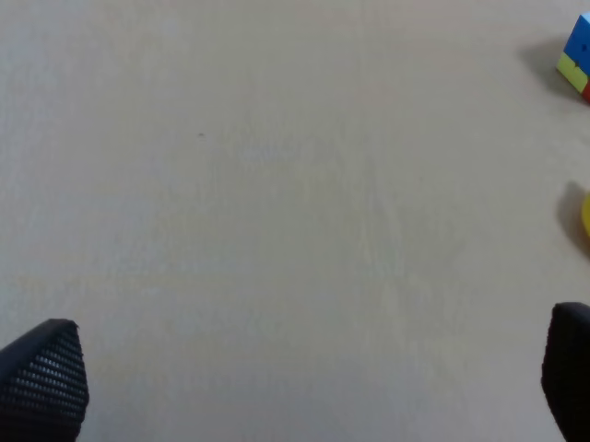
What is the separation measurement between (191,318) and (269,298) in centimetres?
5.4

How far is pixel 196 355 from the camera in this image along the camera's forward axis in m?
0.363

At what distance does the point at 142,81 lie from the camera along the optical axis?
1.622 feet

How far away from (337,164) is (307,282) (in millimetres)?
107

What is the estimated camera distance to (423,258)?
15.77 inches

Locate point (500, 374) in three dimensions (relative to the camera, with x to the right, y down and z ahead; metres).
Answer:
(0.127, 0.096, 0.357)

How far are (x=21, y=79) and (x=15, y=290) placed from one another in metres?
0.207

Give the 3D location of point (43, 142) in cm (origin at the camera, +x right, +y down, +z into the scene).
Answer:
(-20.5, -6.5, 45.8)

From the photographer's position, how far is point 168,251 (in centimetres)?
40.4

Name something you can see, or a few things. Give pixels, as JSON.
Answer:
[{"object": "puzzle cube", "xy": [579, 52]}, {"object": "banana", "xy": [584, 216]}]

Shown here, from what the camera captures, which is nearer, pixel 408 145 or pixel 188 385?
pixel 188 385

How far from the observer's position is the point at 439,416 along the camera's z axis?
1.126ft

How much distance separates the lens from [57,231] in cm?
41.3

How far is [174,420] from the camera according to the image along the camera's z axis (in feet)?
1.124

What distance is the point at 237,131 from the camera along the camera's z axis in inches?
18.27

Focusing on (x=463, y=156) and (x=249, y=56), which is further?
(x=249, y=56)

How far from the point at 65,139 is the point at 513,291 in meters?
0.361
